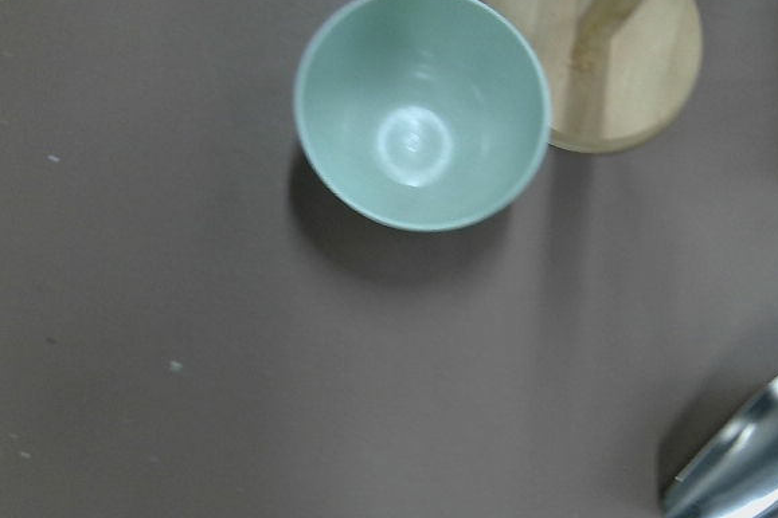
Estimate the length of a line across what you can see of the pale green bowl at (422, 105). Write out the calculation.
True size ≈ 13.4 cm
Edges: (294, 111), (550, 111)
Size in the image = 550 - 294 = 256 px
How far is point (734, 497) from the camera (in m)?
0.37
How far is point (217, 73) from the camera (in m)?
0.36
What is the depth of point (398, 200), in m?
0.36
